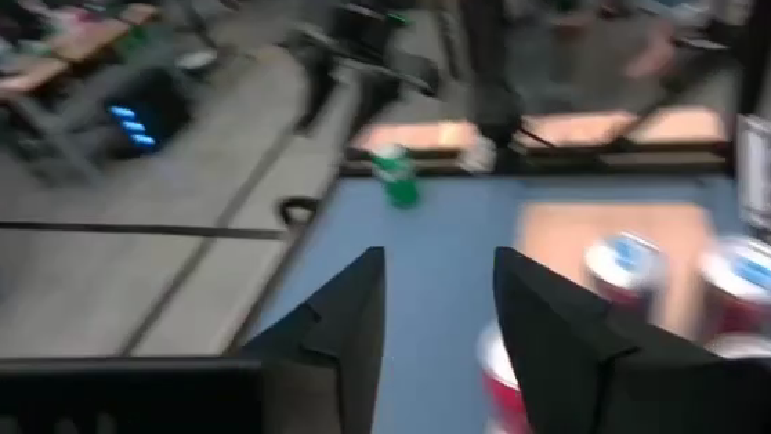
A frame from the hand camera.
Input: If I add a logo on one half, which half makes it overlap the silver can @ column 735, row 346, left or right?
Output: right
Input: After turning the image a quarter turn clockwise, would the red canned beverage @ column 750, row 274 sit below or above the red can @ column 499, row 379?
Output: below
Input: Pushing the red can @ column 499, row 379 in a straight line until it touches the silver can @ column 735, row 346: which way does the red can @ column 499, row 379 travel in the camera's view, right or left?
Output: right
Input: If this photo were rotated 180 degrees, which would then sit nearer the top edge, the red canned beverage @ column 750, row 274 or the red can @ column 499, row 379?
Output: the red can
